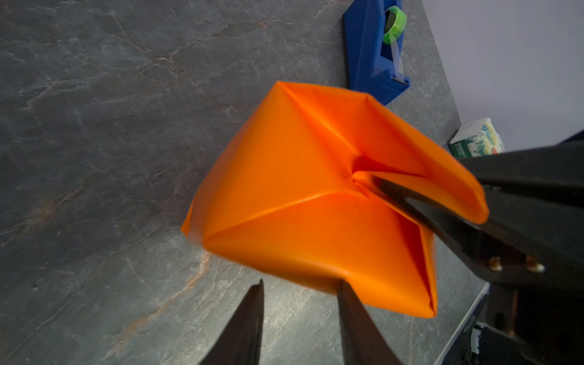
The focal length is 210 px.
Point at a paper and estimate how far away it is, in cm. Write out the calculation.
Position in the image: (300, 195)
Edge pixels: (300, 284), (391, 112)
Span in the image = √((391 − 300)² + (284 − 112)²) = 195 px
Real span ≈ 8.0 cm
Distance from the camera = focal length × real span ÷ span in the image = 210 × 8.0 ÷ 195 = 8.6 cm
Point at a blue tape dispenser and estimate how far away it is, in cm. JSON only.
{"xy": [373, 47], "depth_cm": 27.8}
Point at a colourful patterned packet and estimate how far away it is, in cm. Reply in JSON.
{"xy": [477, 142], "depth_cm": 40.2}
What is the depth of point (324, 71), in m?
0.298
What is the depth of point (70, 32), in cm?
16.7
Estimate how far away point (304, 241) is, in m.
0.084
